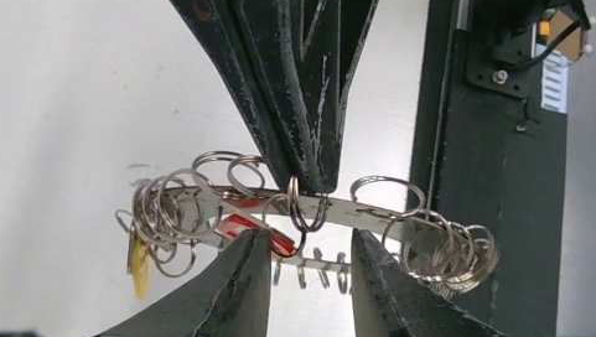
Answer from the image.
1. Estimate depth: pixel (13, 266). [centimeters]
41.2 centimeters
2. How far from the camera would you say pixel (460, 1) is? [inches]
21.8 inches
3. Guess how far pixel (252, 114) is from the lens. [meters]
0.138 meters
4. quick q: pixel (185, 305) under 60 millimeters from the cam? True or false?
False
